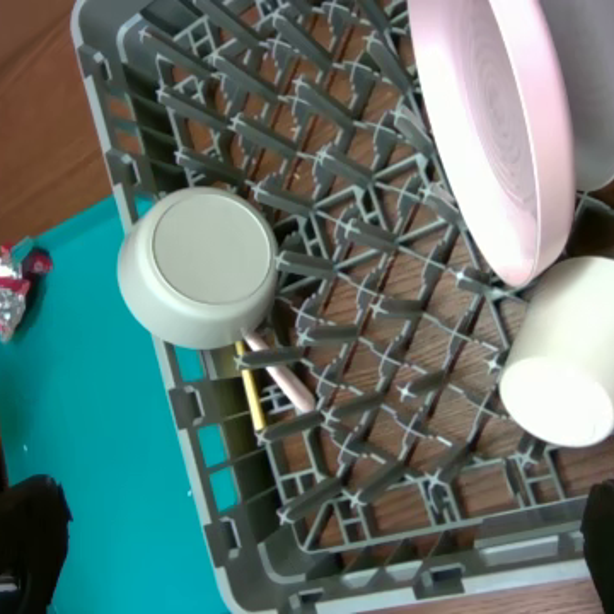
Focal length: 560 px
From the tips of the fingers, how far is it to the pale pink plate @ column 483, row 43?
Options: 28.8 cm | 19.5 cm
28.8 cm
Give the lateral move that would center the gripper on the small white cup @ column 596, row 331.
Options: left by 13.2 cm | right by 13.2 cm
right by 13.2 cm
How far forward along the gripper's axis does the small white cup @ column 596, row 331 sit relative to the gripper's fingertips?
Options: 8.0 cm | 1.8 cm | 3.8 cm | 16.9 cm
16.9 cm
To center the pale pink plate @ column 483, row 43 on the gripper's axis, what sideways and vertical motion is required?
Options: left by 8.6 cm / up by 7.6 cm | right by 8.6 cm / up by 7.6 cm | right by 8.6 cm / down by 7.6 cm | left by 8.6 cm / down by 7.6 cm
right by 8.6 cm / up by 7.6 cm
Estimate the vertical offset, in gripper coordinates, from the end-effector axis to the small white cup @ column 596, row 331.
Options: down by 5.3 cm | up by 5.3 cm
down by 5.3 cm
